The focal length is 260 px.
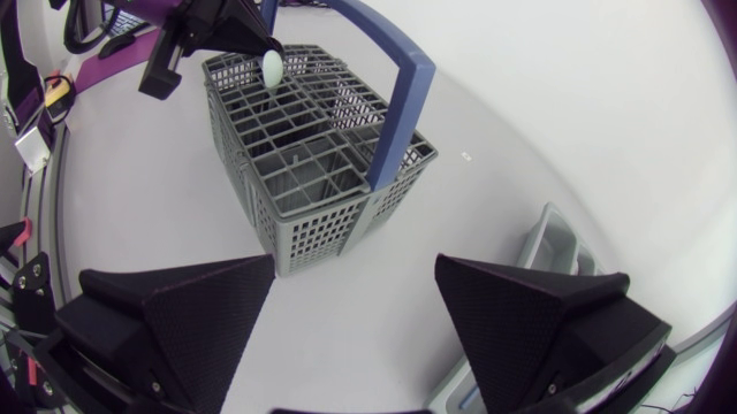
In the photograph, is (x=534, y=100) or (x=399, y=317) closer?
(x=399, y=317)

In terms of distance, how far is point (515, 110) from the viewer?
62.9 centimetres

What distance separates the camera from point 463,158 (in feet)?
1.714

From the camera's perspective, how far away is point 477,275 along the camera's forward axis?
7.1 centimetres

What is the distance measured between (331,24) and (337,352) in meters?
0.865

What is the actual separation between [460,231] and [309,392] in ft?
1.118

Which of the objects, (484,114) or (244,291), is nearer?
(244,291)

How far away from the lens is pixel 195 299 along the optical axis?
0.164 ft

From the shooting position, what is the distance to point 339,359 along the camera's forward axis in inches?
9.95

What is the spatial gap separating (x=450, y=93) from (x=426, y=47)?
204mm

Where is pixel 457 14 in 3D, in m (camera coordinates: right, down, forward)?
(0.304, -0.550, 0.621)

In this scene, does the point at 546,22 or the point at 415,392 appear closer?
the point at 415,392

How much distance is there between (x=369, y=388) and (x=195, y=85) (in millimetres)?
619

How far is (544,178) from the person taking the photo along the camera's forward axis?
57.3 cm

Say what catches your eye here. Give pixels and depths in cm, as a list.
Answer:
- organizer (555, 240): 41.3 cm

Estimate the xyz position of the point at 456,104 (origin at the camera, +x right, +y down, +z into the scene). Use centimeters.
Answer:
(26.0, -23.8, 63.1)

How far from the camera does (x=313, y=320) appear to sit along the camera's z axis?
0.967 ft

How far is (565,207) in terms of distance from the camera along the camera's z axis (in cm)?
53.6
